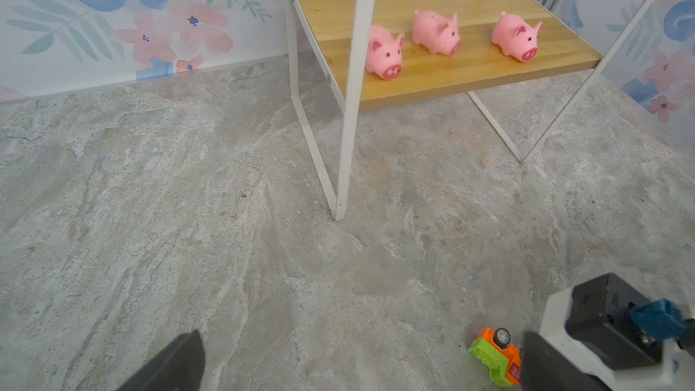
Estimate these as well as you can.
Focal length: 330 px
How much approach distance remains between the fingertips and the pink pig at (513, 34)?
257 millimeters
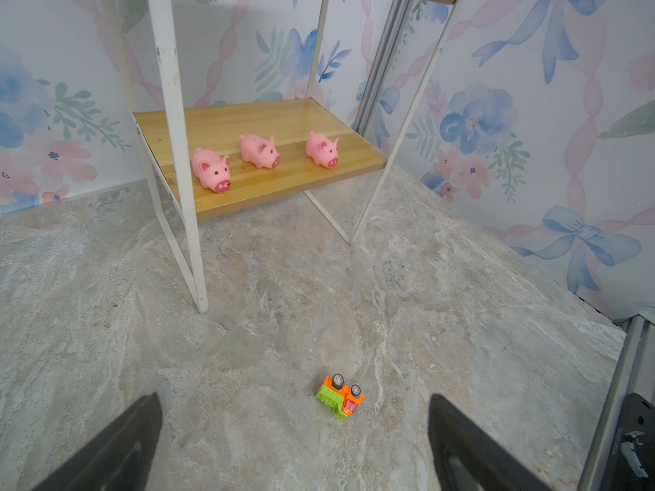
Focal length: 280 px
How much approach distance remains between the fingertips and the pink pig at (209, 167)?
211 millimeters
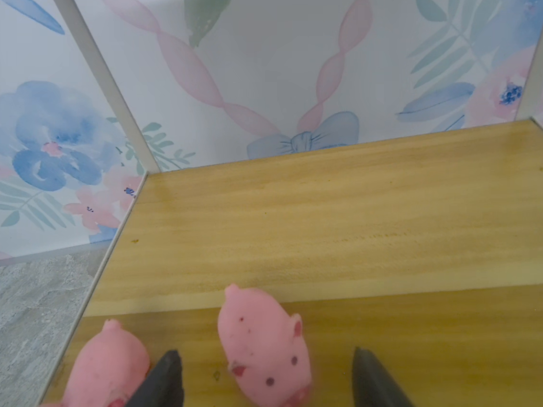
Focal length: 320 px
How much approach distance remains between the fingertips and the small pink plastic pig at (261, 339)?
23 millimeters
